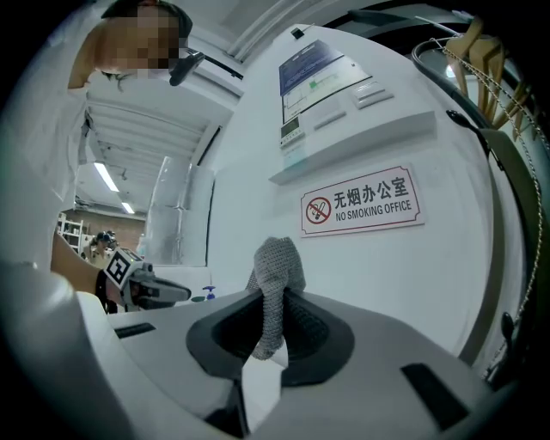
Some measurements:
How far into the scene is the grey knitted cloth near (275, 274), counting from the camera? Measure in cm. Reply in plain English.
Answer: In this image, the depth of the grey knitted cloth near (275, 274) is roughly 9.7 centimeters.
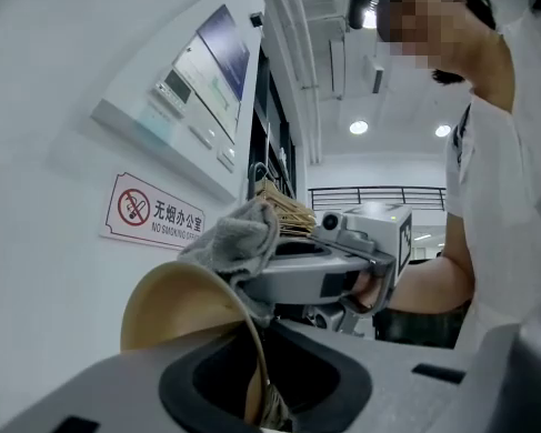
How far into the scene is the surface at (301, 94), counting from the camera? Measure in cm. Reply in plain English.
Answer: In this image, the depth of the surface at (301, 94) is roughly 339.6 centimeters.
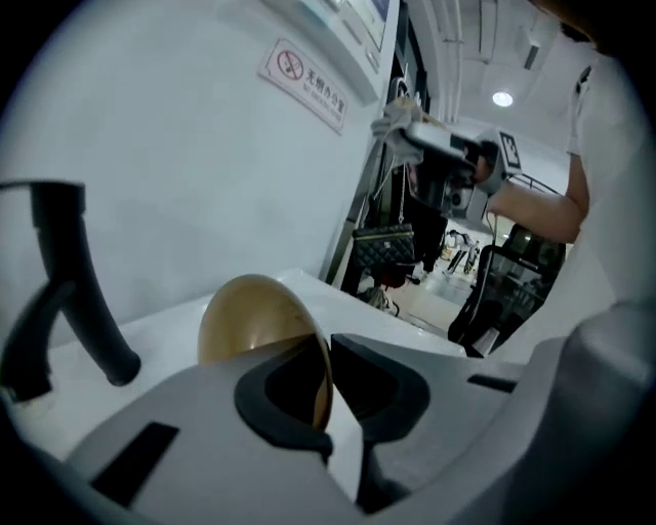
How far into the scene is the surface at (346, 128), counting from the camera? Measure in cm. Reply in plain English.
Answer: In this image, the depth of the surface at (346, 128) is roughly 34.9 centimeters.
